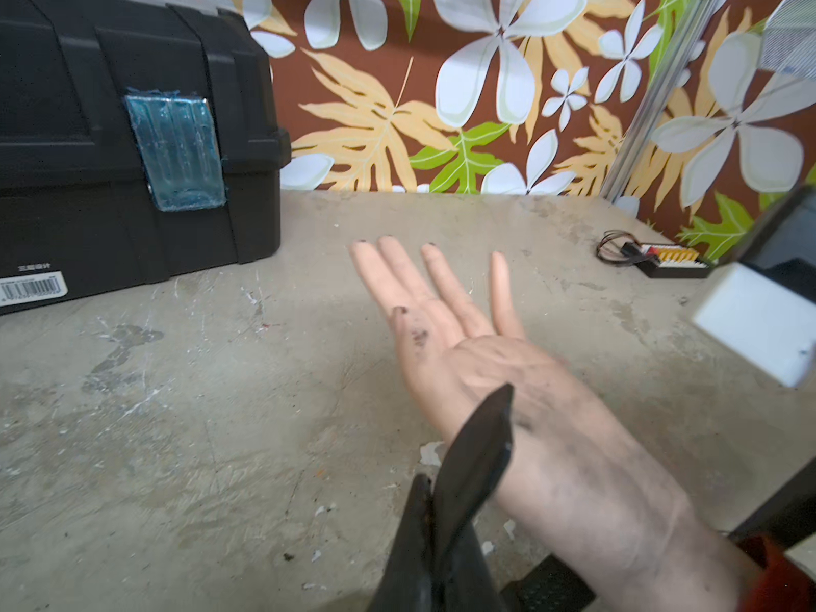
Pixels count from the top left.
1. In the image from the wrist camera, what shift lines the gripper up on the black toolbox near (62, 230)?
25.3 centimetres to the left / 2.3 centimetres up
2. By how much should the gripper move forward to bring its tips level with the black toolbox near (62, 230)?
Approx. 16.3 centimetres
